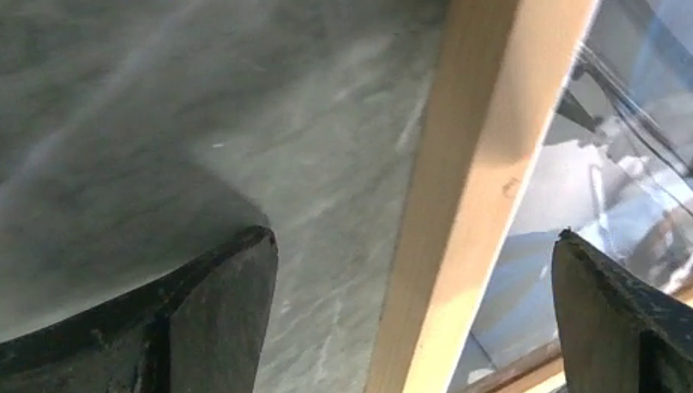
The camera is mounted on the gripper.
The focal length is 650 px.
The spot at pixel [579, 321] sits 5 inches from the camera.
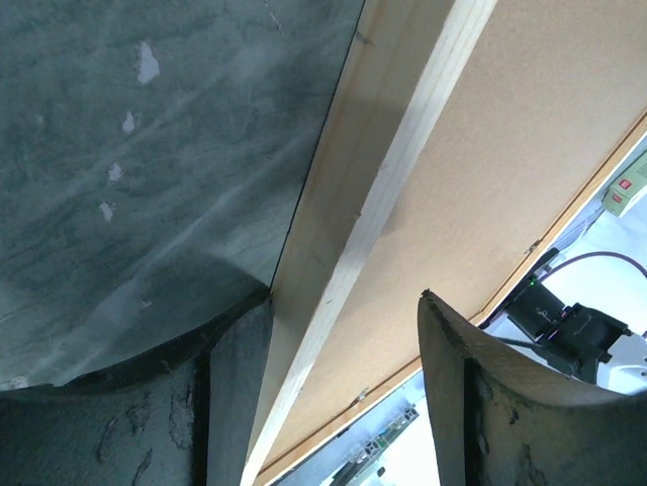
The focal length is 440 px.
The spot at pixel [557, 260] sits 29 inches from the camera.
